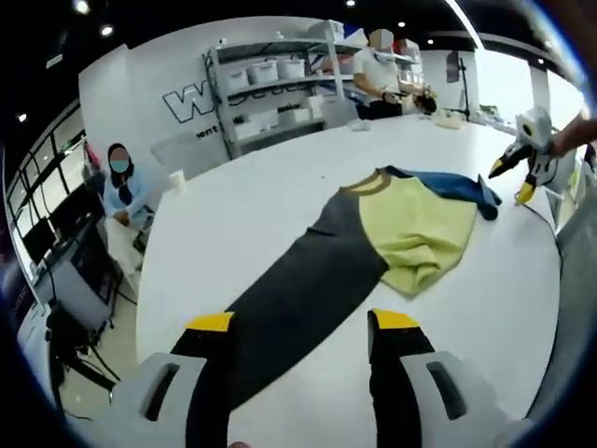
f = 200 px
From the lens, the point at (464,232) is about 22.9 cm away.
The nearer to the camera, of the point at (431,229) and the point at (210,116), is the point at (431,229).
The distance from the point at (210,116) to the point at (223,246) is 241.0 cm.
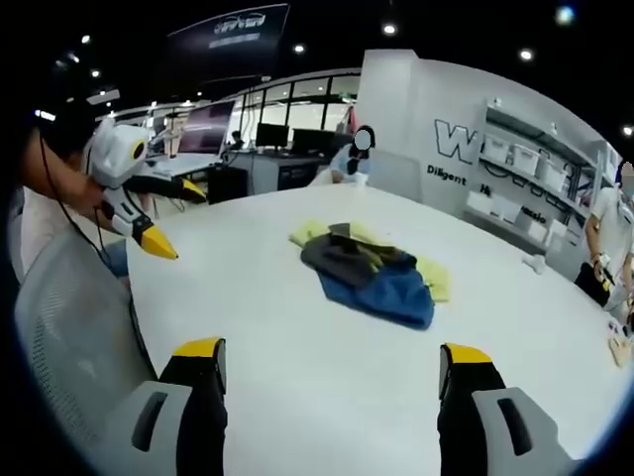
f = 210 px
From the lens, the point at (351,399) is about 17.5 cm away.
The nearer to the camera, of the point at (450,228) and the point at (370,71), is the point at (450,228).
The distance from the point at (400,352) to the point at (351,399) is 9.5 cm.
